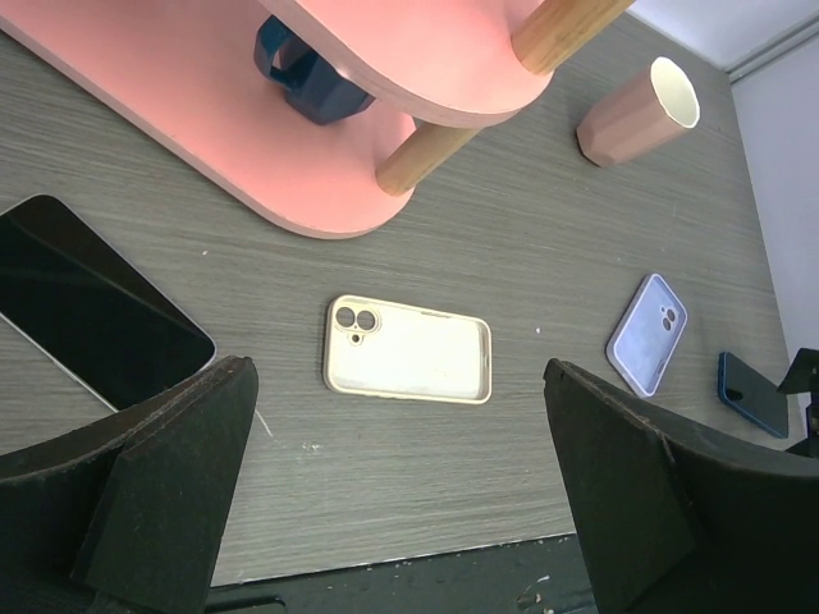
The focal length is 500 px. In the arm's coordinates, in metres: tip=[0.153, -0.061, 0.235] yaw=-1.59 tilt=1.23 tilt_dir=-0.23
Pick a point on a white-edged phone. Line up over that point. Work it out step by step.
White-edged phone: at (90, 307)
Spot straight below the gripper: (237, 422)
Error right in the picture ≈ -0.095 m
Error up in the picture ≈ 0.065 m
Picture right, in the arm's axes = (cos(yaw), sin(yaw)) = (cos(-1.59), sin(-1.59)) = (-0.019, -1.000)
Picture up, in the arm's axes = (-sin(yaw), cos(yaw)) = (1.000, -0.019)
Move = error right · picture right + error up · picture up = -0.095 · (-0.019, -1.000) + 0.065 · (1.000, -0.019) = (0.067, 0.094) m
Target = tip + move = (0.153, -0.061) + (0.067, 0.094) = (0.220, 0.033) m
Distance to move = √(0.067² + 0.094²) = 0.115 m
Lined up already (within 0.02 m)? 0.115 ≥ 0.02, so no
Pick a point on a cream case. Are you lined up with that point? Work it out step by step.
Cream case: at (411, 353)
Spot straight below the gripper: (237, 422)
Error right in the picture ≈ 0.134 m
Error up in the picture ≈ 0.059 m
Picture right, in the arm's axes = (cos(yaw), sin(yaw)) = (cos(-1.59), sin(-1.59)) = (-0.019, -1.000)
Picture up, in the arm's axes = (-sin(yaw), cos(yaw)) = (1.000, -0.019)
Move = error right · picture right + error up · picture up = 0.134 · (-0.019, -1.000) + 0.059 · (1.000, -0.019) = (0.056, -0.135) m
Target = tip + move = (0.153, -0.061) + (0.056, -0.135) = (0.209, -0.196) m
Distance to move = √(0.056² + (-0.135)²) = 0.146 m
Lined up (within 0.02 m)? 0.146 ≥ 0.02, so no
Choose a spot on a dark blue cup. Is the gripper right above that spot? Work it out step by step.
Dark blue cup: at (307, 77)
Spot straight below the gripper: (237, 422)
Error right in the picture ≈ 0.008 m
Error up in the picture ≈ 0.220 m
Picture right, in the arm's axes = (cos(yaw), sin(yaw)) = (cos(-1.59), sin(-1.59)) = (-0.019, -1.000)
Picture up, in the arm's axes = (-sin(yaw), cos(yaw)) = (1.000, -0.019)
Move = error right · picture right + error up · picture up = 0.008 · (-0.019, -1.000) + 0.220 · (1.000, -0.019) = (0.220, -0.012) m
Target = tip + move = (0.153, -0.061) + (0.220, -0.012) = (0.373, -0.073) m
Distance to move = √(0.220² + (-0.012)²) = 0.220 m
Lined up (within 0.02 m)? 0.220 ≥ 0.02, so no
